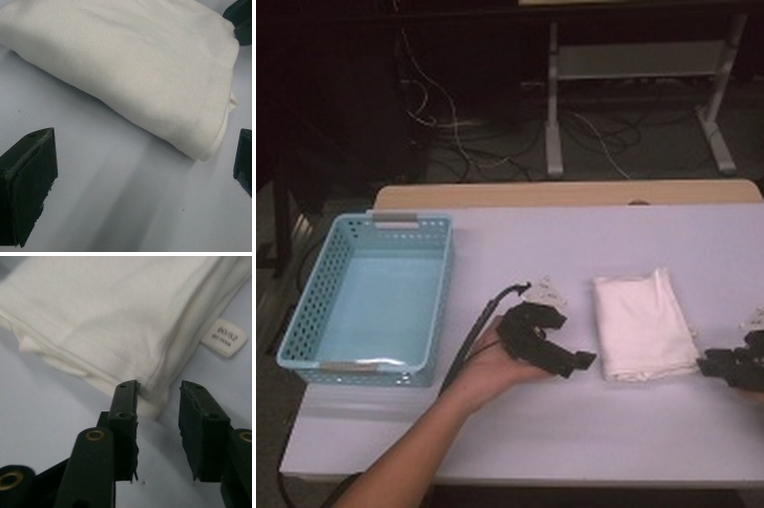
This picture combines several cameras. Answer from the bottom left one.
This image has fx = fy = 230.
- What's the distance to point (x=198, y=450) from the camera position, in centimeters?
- Maybe 7 cm.
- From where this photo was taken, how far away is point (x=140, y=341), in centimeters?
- Roughly 9 cm.
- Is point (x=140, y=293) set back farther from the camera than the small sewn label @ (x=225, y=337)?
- no
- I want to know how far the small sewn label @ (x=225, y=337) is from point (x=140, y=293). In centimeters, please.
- Approximately 6 cm.
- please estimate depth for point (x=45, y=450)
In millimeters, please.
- That's 129 mm.
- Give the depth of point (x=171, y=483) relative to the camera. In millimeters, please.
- Roughly 108 mm from the viewpoint.
